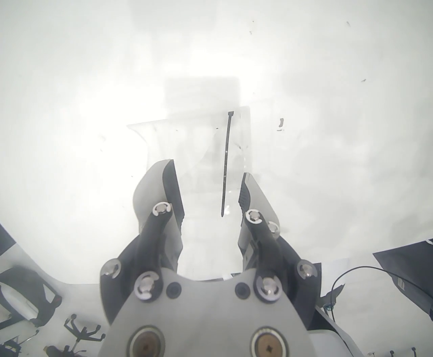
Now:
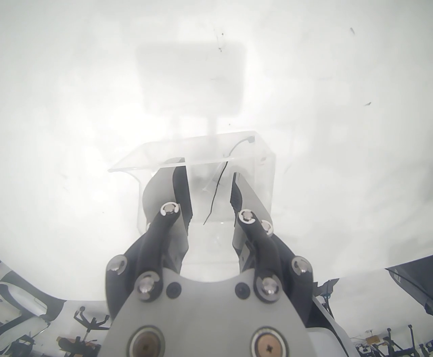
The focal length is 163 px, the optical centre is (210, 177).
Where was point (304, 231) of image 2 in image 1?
[311, 204]
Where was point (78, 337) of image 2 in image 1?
[67, 346]
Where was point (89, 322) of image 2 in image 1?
[79, 331]
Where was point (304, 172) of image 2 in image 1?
[311, 142]
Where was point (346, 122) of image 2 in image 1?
[346, 97]
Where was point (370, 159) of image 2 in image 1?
[368, 132]
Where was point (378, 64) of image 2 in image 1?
[369, 50]
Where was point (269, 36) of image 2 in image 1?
[284, 25]
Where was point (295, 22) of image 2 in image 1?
[303, 16]
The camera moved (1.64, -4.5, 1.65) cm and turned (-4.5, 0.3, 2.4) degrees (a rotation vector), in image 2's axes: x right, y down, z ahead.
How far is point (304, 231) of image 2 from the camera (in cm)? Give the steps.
In image 1: (311, 204)
Lens distortion: small
Without the rotation = (311, 204) rotated by (4.5, -0.3, -2.4) degrees = (310, 187)
Shift in y = 187 − 231 = -44 px
Pixels from centre = 187 − 177 = 10 px
Depth = (focal length × move down − pixels from centre × move ahead) / shift = (163 × (-4.5) − 10 × 1.65) / (-44) = (-733.5 − 16.5) / (-44) = -750 / (-44) = 17.0 cm
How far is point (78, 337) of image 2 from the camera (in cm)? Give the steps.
In image 1: (67, 346)
Lens distortion: too large to triangulate
Depth by eye ≈ 184.5 cm
